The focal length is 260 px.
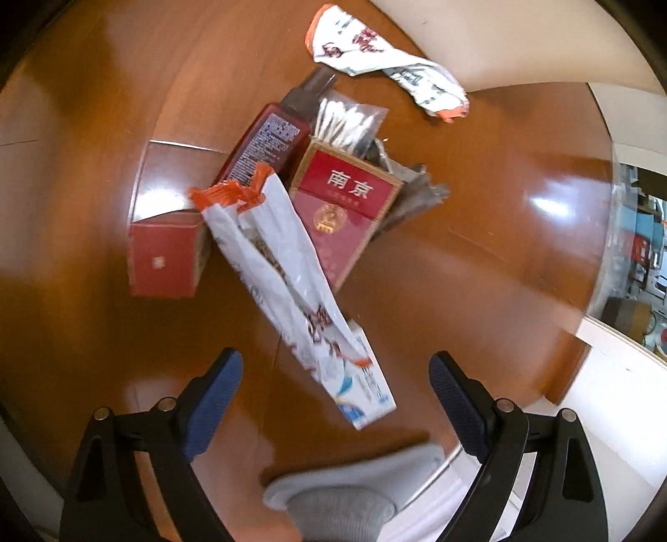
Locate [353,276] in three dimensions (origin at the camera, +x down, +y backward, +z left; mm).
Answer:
(-5, -197, -17)

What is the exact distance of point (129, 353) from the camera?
0.499ft

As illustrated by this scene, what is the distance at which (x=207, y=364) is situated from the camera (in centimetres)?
18.0

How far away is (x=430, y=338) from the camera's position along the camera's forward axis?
255 mm

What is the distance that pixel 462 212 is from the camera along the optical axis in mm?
213

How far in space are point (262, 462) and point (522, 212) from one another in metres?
0.442

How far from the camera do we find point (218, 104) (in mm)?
122

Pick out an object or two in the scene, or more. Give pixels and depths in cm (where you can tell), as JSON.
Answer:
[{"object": "crumpled white wrapper", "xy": [387, 67], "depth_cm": 13.1}, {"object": "dark red bottle", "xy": [267, 141]}, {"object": "red cigarette pack", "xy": [342, 208]}, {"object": "grey slipper", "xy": [410, 471], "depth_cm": 31.7}, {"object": "bin wall", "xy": [500, 37]}, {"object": "small red box", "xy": [165, 260]}]

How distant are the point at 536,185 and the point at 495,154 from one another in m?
0.113

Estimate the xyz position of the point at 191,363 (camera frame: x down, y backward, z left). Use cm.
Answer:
(6.3, -17.5, 11.0)

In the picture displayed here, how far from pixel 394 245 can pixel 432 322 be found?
10.1cm

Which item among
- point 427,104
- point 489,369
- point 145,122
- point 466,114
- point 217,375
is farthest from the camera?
point 489,369

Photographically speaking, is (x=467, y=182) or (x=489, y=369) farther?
(x=489, y=369)

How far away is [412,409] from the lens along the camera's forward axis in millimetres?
297

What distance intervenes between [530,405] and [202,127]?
1.034 m

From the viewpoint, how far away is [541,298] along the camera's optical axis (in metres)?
0.347

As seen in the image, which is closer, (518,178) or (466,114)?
(466,114)

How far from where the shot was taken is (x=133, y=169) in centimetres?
11.5
